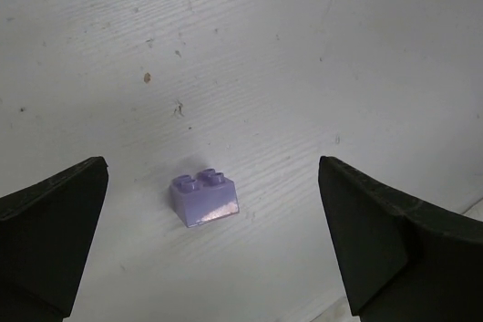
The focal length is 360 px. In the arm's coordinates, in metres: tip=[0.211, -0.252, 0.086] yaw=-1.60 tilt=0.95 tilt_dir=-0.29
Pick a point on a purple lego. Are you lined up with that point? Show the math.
Purple lego: at (204, 198)
Where the gripper would land if it went straight down: (174, 153)
Offset right in the picture ≈ 0.011 m
Offset up in the picture ≈ -0.024 m
Picture right, in the arm's axes = (cos(yaw), sin(yaw)) = (cos(-1.60), sin(-1.60)) = (-0.029, -1.000)
Picture up, in the arm's axes = (-sin(yaw), cos(yaw)) = (1.000, -0.029)
Move = offset right × picture right + offset up × picture up = 0.011 × (-0.029, -1.000) + (-0.024) × (1.000, -0.029) = (-0.024, -0.010) m
New position = tip + move = (0.211, -0.252) + (-0.024, -0.010) = (0.187, -0.262) m
Length of the move = √((-0.024)² + (-0.010)²) = 0.026 m
Lined up (within 0.02 m)? 0.026 ≥ 0.02, so no
